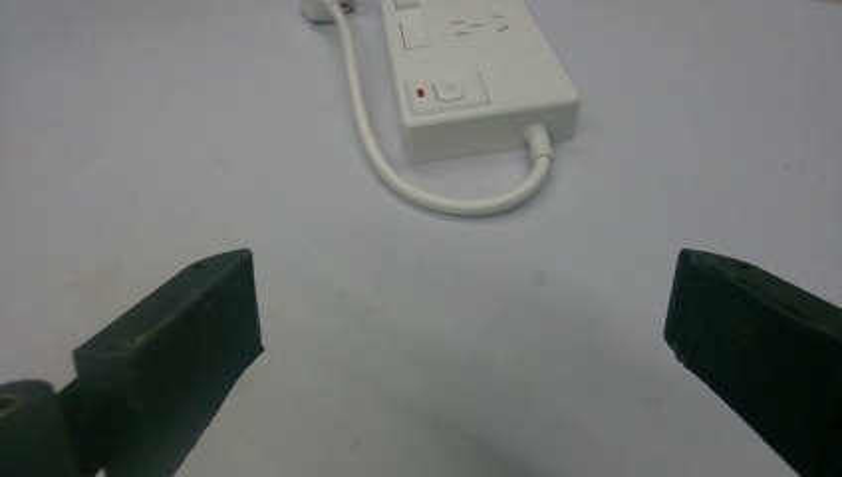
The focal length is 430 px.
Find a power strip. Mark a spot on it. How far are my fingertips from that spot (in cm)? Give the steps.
Where the fingertips would meet: at (454, 263), depth ~ 11.2 cm
Power strip: at (483, 84), depth ~ 21.2 cm
Ahead = object depth - fingertip depth = 21.2 - 11.2 = 10.0 cm
Right of the fingertips ~ 2.2 cm
Down from the fingertips ~ -8.2 cm
Total distance = sqrt(ahead**2 + right**2 + down**2) = sqrt(10.0**2 + 2.2**2 + (-8.2)**2) = 13.1 cm
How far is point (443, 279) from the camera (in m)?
0.177
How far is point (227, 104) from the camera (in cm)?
25.8
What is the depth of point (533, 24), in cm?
24.3
